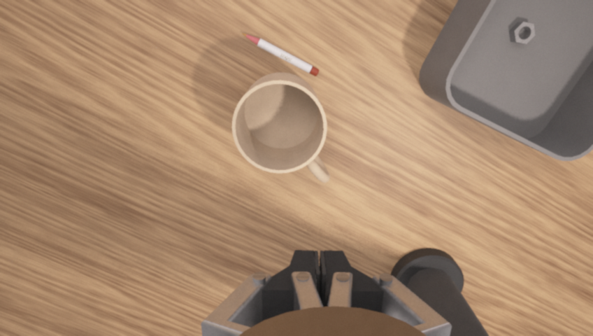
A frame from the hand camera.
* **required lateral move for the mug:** Left.
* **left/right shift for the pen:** 0.02 m to the left.
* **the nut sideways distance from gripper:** 0.23 m to the right.
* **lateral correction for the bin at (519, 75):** Right.
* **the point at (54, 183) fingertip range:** 0.40 m.
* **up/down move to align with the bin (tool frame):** 0.05 m up.
